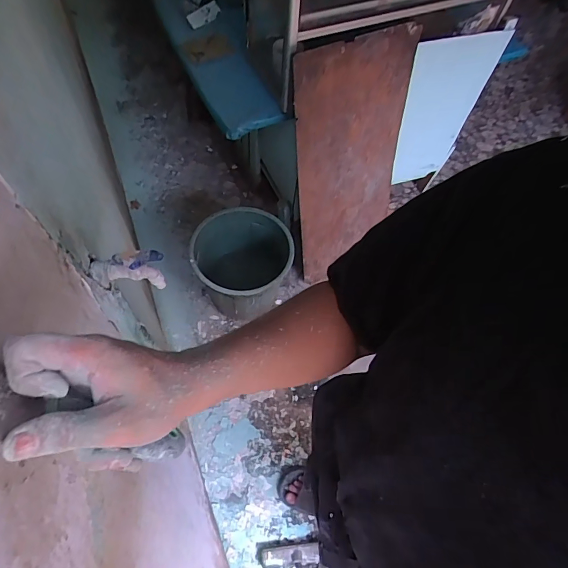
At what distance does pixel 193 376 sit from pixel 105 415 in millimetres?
63

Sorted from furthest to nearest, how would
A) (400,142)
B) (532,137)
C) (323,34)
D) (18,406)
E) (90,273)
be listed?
(532,137), (400,142), (323,34), (90,273), (18,406)

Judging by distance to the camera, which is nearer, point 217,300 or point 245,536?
point 245,536

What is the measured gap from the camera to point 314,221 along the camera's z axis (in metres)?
1.455

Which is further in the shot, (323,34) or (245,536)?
(245,536)

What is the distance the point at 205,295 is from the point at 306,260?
1.437ft

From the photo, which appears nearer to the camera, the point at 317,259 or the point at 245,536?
the point at 245,536

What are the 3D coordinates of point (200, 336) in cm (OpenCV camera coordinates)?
(-32.3, 20.3, 154.1)

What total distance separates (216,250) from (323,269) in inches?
17.55

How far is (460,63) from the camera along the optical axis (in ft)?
4.220

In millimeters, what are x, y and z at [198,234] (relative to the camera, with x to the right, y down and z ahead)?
(-306, -178, 1422)

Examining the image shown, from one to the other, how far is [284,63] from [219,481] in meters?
1.299

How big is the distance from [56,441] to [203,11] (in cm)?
156.6

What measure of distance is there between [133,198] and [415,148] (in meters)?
1.274

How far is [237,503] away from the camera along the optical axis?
1312mm

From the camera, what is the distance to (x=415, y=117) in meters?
1.402

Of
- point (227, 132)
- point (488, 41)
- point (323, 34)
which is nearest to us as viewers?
point (323, 34)

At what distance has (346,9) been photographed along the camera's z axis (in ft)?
3.262

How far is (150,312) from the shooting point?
149.7 centimetres

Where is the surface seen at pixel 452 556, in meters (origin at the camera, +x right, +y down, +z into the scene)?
(0.108, 0.175, 0.255)

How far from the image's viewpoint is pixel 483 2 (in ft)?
3.807

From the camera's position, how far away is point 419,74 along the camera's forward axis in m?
1.234

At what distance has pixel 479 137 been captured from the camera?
2.217 metres
